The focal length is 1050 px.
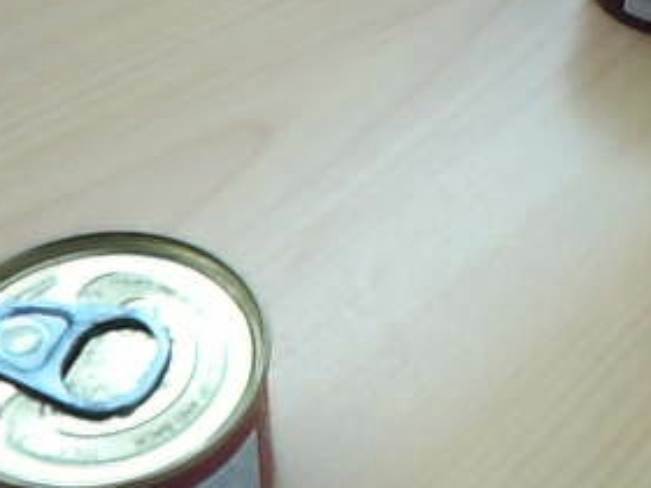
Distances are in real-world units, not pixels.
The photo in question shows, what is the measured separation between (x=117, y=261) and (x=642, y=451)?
0.347 ft

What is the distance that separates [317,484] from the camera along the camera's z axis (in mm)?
197

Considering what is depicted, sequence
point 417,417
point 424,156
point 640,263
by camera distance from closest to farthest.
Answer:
point 417,417, point 640,263, point 424,156

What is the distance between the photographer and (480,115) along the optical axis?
0.901 feet

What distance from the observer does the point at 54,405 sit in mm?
160

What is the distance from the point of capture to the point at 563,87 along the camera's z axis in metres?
0.283

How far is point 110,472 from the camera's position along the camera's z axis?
153 millimetres

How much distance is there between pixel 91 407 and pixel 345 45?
0.165 metres

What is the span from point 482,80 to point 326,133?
0.047 meters

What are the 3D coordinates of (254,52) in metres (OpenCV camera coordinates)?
(-0.019, -0.052, 0.295)

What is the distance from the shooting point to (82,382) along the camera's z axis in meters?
0.164

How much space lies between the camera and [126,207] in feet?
0.827

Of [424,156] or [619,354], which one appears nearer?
[619,354]

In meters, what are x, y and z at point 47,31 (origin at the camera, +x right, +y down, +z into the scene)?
(-0.076, -0.058, 0.303)

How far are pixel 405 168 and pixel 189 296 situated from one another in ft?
0.326

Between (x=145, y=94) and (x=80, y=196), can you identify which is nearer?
(x=80, y=196)

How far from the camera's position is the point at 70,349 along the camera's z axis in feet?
0.549

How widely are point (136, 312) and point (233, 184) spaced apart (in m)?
0.089

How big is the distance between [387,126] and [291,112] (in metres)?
0.025

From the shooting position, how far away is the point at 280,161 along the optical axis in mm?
263

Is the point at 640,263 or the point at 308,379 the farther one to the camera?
the point at 640,263

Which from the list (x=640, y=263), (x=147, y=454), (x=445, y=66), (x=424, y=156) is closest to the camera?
(x=147, y=454)

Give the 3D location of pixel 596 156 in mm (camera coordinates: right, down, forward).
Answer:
(68, -22, 263)
